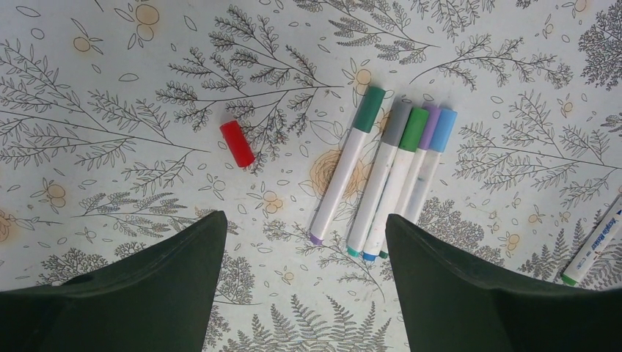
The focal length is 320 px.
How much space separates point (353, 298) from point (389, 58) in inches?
7.74

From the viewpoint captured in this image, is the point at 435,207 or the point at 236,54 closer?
the point at 236,54

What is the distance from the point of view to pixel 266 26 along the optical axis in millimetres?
196

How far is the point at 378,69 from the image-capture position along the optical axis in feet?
0.704

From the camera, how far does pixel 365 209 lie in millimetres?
239

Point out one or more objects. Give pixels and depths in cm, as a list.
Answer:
- pens (397, 169): 22.9 cm

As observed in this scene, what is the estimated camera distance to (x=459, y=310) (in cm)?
7.8

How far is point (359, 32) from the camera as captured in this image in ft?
0.672

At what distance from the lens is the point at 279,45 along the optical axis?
20.0cm

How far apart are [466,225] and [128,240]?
0.878 feet

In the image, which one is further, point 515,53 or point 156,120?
point 515,53

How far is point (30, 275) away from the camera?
0.737ft

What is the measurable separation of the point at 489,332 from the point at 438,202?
20.3cm

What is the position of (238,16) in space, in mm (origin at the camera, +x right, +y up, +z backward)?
(-45, 100, -192)

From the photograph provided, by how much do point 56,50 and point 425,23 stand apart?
0.229 metres

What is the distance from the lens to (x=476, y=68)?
225mm

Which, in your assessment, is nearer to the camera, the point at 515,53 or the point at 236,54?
the point at 236,54

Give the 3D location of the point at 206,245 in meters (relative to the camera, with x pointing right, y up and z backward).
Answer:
(-0.041, -0.025, -0.120)
